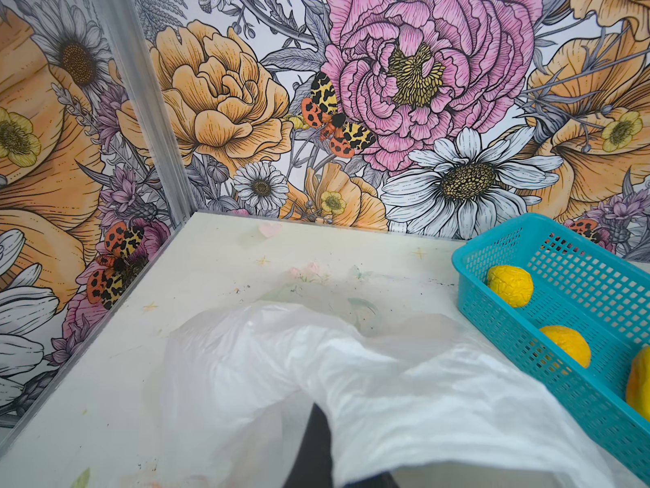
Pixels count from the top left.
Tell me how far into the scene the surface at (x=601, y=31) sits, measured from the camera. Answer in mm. about 379 mm
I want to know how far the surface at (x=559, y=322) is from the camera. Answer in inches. about 18.2 in
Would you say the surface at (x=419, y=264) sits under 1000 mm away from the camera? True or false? true
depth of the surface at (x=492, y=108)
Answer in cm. about 46.3 cm
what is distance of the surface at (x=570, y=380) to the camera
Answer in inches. about 12.8 in
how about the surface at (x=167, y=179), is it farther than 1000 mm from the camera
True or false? false
